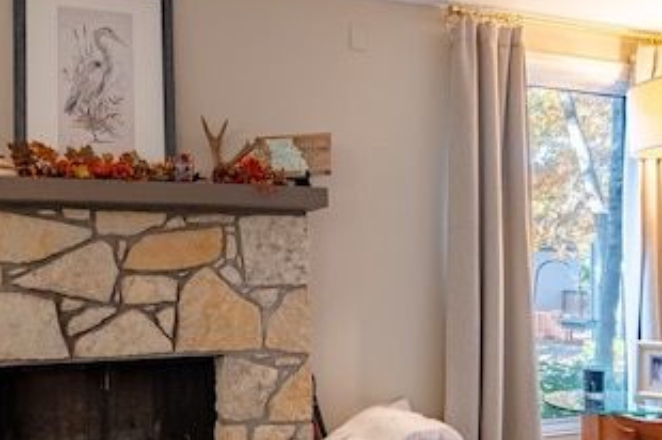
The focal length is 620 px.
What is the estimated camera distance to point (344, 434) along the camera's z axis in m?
2.44

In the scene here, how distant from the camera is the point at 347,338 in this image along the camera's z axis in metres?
2.75

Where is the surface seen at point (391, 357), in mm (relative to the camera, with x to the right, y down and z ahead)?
(251, 625, 2862)

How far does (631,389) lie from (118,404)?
2.38 meters

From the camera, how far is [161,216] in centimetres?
214

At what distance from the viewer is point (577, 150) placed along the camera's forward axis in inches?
142

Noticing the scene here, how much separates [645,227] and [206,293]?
2.36 metres

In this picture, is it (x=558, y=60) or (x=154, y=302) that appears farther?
(x=558, y=60)

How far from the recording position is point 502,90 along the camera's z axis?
10.2 feet

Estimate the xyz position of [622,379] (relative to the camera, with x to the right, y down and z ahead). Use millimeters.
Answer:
(1477, 851, 3589)

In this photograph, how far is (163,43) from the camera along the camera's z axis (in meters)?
2.39

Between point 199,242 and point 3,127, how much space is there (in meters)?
0.84

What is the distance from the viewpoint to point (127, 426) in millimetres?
2274

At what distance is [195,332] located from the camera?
2.16m

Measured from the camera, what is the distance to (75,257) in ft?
6.46

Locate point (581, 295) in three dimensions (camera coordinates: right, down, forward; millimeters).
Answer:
(1266, 413, 3576)

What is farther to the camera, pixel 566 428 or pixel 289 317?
pixel 566 428

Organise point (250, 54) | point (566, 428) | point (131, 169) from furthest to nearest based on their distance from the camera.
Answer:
point (566, 428) → point (250, 54) → point (131, 169)

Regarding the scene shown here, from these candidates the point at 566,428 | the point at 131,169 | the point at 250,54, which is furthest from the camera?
the point at 566,428

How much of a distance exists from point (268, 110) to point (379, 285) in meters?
0.92

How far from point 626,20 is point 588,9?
30cm

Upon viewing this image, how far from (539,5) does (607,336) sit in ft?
5.66
